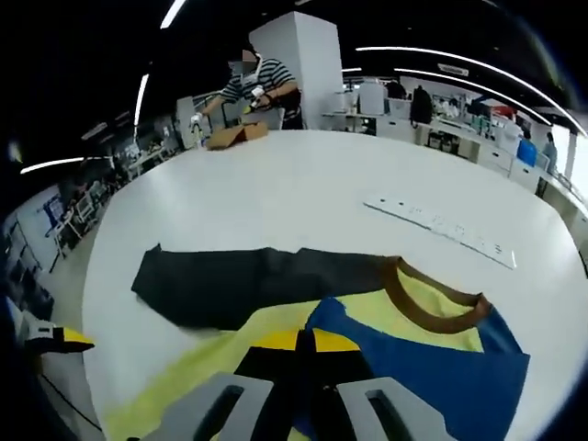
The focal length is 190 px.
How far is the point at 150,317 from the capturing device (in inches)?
7.25

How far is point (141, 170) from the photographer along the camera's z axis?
10.911 feet

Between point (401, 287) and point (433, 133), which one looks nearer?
point (401, 287)

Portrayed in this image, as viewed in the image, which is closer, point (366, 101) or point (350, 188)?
point (350, 188)

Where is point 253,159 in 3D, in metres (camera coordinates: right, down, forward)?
(-0.169, -0.272, 0.623)

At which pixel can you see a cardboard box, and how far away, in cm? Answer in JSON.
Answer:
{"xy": [230, 135], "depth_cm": 90.3}

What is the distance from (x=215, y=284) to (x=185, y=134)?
550.0 cm

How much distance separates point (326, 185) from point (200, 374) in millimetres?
383

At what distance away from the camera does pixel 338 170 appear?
1.481 feet

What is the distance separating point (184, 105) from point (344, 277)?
19.004ft

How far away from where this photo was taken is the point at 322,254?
0.790 feet

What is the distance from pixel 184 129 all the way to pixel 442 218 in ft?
18.509

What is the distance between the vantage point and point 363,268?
21.5 cm

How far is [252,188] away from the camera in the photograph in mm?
426

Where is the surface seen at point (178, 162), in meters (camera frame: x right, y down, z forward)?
(-0.756, -0.465, 0.957)

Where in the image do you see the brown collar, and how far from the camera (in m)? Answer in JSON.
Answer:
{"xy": [432, 299], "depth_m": 0.165}

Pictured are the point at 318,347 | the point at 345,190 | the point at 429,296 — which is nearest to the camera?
the point at 318,347

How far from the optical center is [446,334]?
13.2cm

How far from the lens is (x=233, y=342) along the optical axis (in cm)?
14.6
